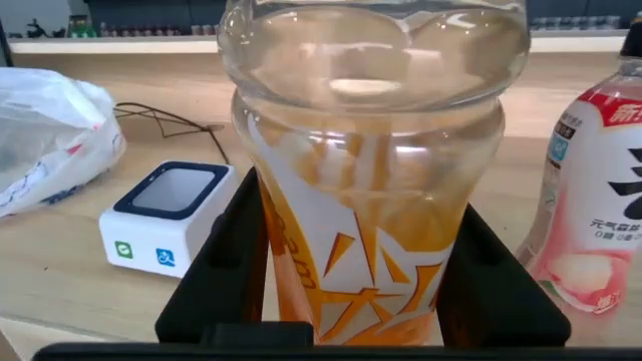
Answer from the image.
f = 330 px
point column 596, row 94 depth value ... 7.0 inches
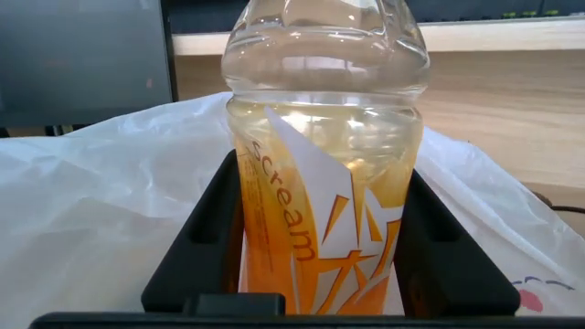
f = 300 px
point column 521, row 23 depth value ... 8.0 inches
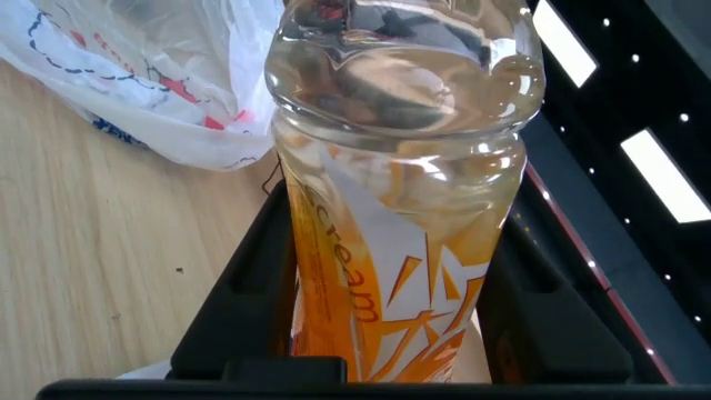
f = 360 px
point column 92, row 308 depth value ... 7.2 inches
